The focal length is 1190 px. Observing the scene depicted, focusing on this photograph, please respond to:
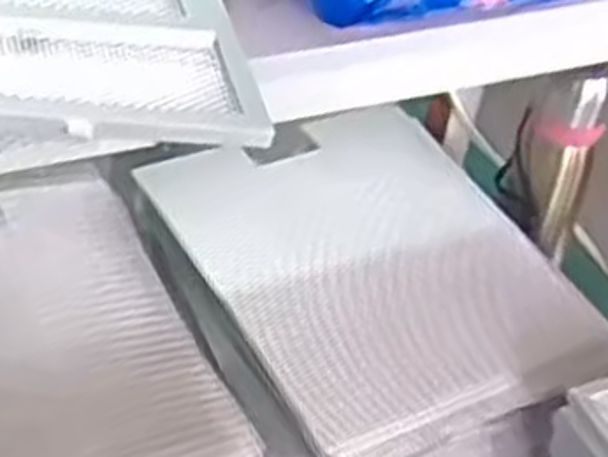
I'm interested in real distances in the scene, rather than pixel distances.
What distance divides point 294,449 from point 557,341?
0.750ft

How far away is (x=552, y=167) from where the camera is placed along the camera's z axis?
1.04 m

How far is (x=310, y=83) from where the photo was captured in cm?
100.2

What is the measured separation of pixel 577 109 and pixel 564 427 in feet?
0.92

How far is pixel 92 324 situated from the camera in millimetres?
894

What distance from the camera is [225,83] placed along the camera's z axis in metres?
0.52

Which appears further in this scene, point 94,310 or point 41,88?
point 94,310

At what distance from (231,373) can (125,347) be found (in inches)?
4.57

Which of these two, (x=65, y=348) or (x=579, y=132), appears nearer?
(x=65, y=348)

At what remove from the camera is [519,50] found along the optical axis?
3.052 ft

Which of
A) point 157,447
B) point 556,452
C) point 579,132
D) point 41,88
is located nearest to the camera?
point 41,88

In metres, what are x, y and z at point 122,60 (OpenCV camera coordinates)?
(-0.079, -0.073, 0.510)

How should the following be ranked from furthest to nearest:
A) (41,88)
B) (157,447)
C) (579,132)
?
(579,132) > (157,447) > (41,88)

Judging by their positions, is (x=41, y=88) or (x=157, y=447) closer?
(x=41, y=88)

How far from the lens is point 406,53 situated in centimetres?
97.6

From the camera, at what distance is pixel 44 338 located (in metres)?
0.86

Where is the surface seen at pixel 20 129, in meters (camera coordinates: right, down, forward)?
(-0.113, -0.039, 0.465)

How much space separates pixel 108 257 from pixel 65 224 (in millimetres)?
49

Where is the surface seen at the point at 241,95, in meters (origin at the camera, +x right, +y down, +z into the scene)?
(-0.027, -0.058, 0.515)

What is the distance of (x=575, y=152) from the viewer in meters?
1.04

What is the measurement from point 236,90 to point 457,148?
0.66 metres

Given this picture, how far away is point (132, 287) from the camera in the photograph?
0.96 meters

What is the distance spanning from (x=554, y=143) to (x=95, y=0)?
59.2 cm
